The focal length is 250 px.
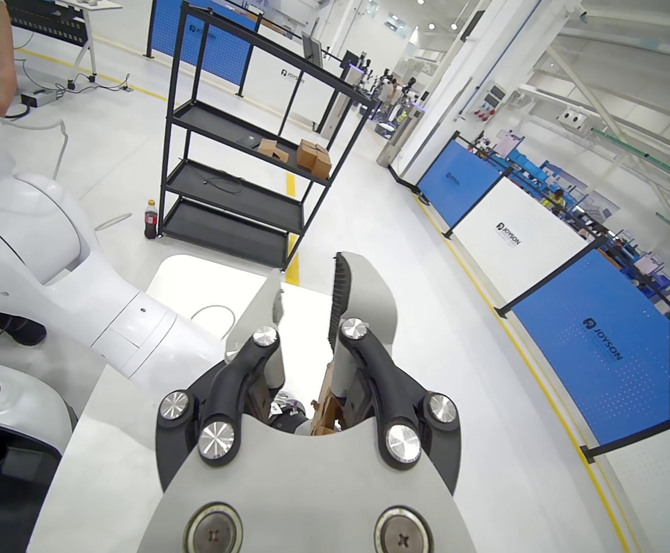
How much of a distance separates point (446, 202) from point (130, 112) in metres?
3.661

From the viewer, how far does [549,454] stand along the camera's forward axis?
1.483m

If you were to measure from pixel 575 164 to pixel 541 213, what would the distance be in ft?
8.233

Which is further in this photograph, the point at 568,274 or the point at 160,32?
the point at 160,32

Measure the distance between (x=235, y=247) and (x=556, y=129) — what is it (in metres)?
5.538

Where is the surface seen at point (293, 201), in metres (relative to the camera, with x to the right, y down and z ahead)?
(-0.171, -0.403, 1.536)

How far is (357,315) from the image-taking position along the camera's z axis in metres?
0.101

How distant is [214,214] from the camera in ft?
4.890

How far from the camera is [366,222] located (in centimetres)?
251.6

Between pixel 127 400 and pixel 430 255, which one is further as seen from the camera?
pixel 430 255

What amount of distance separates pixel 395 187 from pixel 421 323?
2.574 m

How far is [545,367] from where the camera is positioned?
210.7cm

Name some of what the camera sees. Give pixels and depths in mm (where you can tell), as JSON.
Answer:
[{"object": "black shelf rack", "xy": [231, 173]}, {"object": "bottle", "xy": [151, 219], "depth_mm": 1196}]

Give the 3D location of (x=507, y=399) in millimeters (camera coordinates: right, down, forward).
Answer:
(1323, 926, 1678)

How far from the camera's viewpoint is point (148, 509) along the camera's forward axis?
0.299 meters

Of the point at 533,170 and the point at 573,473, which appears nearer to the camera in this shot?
the point at 573,473

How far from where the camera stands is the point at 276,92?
340.6cm

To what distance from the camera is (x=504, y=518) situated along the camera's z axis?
1.086 meters
